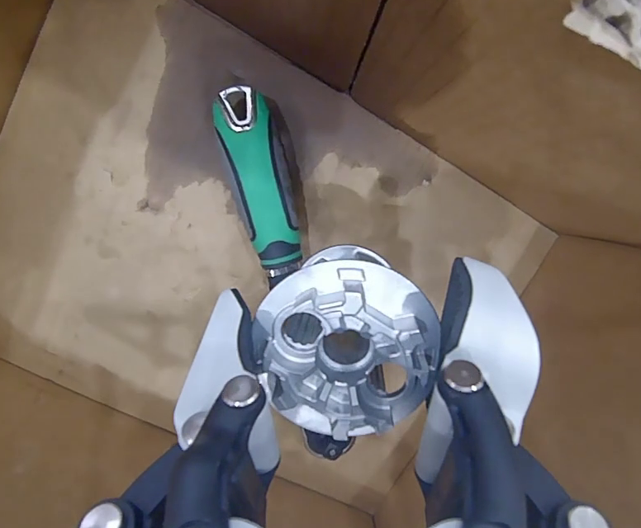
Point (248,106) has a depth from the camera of 0.18 m.
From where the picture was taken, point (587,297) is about 0.18 m away.
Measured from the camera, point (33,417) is 0.21 m away.
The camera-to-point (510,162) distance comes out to 0.16 m.
